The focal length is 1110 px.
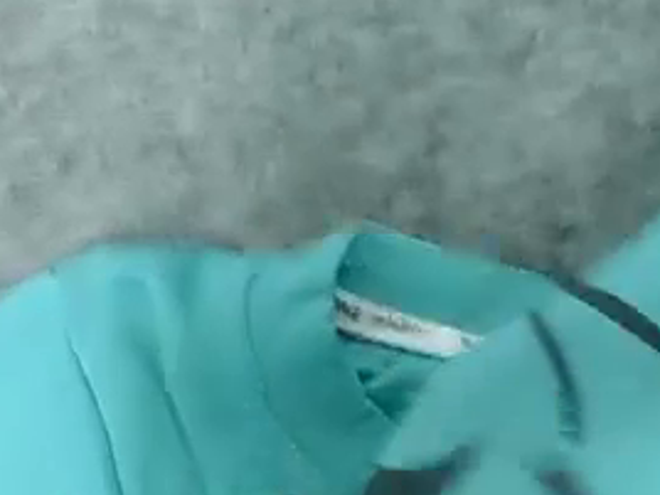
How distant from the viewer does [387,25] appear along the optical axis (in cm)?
27.7

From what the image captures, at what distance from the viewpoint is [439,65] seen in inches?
10.74

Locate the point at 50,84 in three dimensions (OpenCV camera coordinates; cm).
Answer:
(-7.0, -4.1, 27.7)

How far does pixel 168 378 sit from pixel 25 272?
0.050 metres

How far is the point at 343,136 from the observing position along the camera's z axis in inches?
10.53

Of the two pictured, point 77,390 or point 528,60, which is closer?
point 77,390

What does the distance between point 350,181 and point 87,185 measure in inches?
2.48

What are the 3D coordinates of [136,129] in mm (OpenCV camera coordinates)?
(-47, -29, 271)

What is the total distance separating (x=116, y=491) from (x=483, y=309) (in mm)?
86

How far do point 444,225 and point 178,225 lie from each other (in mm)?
61

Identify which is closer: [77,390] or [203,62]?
[77,390]

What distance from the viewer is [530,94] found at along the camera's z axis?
0.882 feet

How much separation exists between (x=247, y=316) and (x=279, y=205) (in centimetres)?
3.4

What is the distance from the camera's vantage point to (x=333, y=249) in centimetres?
24.2

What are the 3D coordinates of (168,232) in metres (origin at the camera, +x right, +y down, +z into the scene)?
(-0.038, -0.004, 0.261)

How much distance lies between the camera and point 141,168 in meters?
0.267

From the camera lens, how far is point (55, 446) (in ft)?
0.777

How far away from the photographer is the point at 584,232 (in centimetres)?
25.6

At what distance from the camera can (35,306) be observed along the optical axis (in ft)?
0.824
